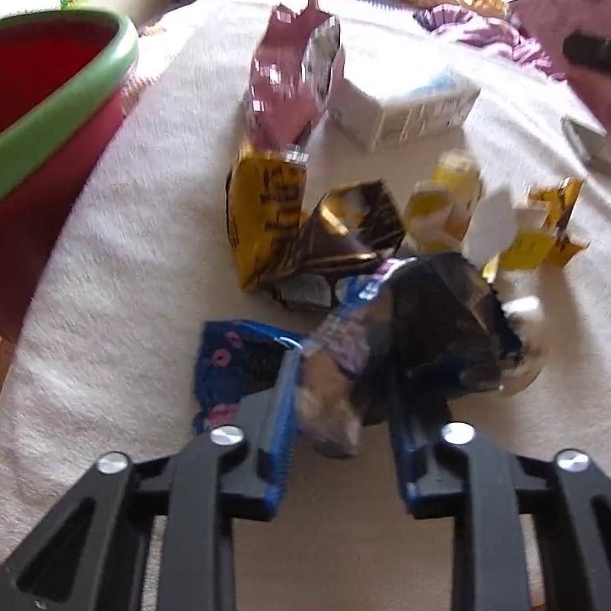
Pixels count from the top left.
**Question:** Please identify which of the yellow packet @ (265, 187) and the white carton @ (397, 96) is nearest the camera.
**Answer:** the yellow packet

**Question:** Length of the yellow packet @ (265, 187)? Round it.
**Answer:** 5 centimeters

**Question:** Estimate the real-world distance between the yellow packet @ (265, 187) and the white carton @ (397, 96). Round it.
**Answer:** 12 centimeters

